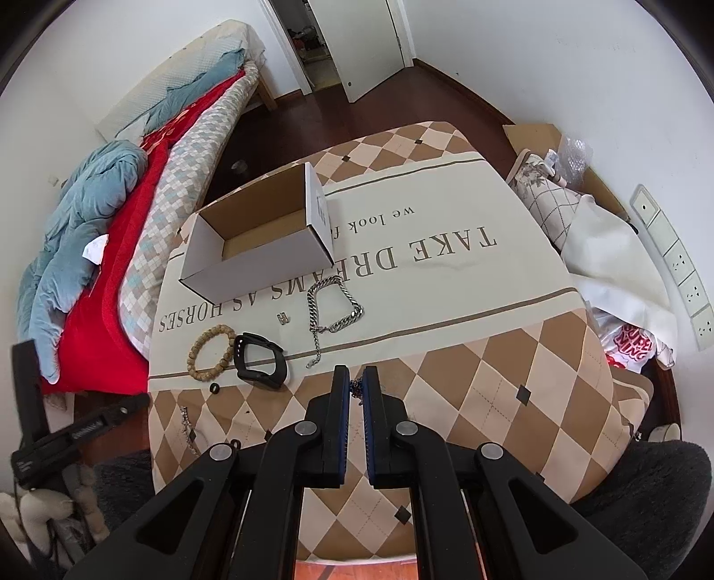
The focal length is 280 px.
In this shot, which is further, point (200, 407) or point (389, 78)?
point (389, 78)

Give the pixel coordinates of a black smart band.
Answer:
(260, 358)

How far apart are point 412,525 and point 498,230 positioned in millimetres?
312

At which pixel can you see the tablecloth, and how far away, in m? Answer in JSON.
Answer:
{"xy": [446, 276], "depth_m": 0.269}

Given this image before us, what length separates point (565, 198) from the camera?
0.531 m

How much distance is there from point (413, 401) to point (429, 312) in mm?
85

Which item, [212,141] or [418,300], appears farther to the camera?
[212,141]

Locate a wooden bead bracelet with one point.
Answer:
(210, 353)

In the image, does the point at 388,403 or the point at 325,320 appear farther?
the point at 325,320

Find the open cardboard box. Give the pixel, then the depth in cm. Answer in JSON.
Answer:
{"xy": [259, 232], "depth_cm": 37.6}

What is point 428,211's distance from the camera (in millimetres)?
312

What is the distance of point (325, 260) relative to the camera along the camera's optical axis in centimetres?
30.1

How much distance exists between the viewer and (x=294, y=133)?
1419 mm

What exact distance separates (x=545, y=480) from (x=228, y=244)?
19.27 inches

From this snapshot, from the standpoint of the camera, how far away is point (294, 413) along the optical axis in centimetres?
24.9

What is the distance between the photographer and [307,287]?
310 millimetres

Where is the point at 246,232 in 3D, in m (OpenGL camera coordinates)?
(-0.166, 0.108, -0.385)

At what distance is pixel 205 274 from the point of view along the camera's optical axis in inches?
11.02

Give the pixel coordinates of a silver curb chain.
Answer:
[335,308]

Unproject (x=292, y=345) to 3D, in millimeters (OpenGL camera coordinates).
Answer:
(-67, -44, -283)

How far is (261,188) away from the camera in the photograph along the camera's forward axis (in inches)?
12.92

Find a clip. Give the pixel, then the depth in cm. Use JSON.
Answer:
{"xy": [282, 317], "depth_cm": 29.3}

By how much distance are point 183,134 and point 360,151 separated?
0.857 m
